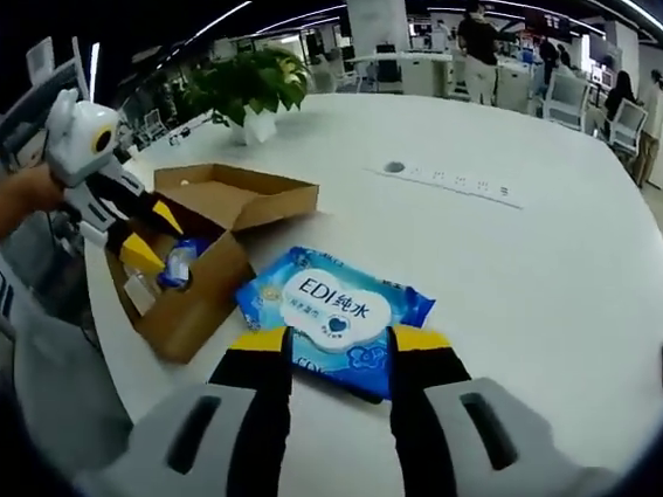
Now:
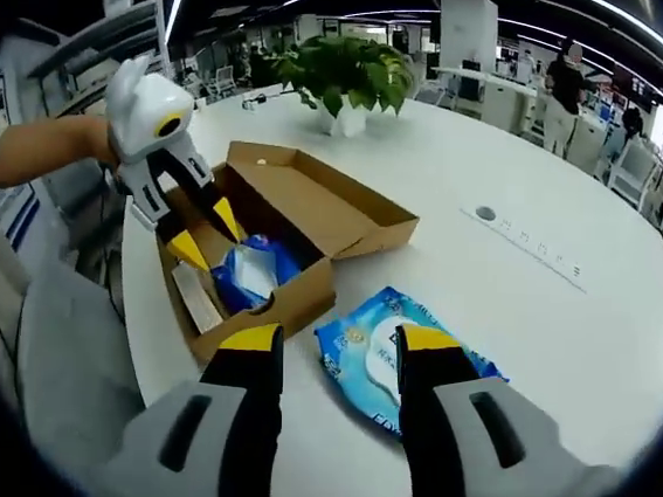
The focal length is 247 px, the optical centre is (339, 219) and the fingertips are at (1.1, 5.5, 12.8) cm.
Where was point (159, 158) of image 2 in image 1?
[96, 180]
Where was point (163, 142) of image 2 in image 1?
[98, 162]
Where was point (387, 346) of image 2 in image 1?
[298, 296]
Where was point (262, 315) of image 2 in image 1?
[187, 291]
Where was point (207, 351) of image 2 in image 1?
[158, 333]
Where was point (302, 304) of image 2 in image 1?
[221, 279]
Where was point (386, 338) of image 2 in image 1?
[296, 289]
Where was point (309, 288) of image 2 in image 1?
[219, 261]
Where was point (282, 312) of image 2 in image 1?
[204, 288]
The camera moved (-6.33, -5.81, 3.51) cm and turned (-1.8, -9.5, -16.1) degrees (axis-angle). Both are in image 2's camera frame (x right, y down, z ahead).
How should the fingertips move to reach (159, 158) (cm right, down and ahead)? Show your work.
Match in image 1: (96, 180)
Lens distortion: too large to triangulate
Estimated depth ≈ 19.1 cm
Right of the camera ≈ -17.7 cm
Down from the camera ≈ -6.0 cm
Offset = (right, down, depth) − fingertips = (-17.7, -6.0, 19.1) − (1.1, 5.5, 12.8) = (-18.8, -11.5, 6.3) cm
Between the fingers? no
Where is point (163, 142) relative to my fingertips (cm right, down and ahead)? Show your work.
Match in image 1: (98, 162)
Lens distortion: too large to triangulate
Estimated depth ≈ 17.2 cm
Right of the camera ≈ -15.8 cm
Down from the camera ≈ -6.9 cm
Offset = (right, down, depth) − fingertips = (-15.8, -6.9, 17.2) − (1.1, 5.5, 12.8) = (-16.9, -12.4, 4.4) cm
Between the fingers? no
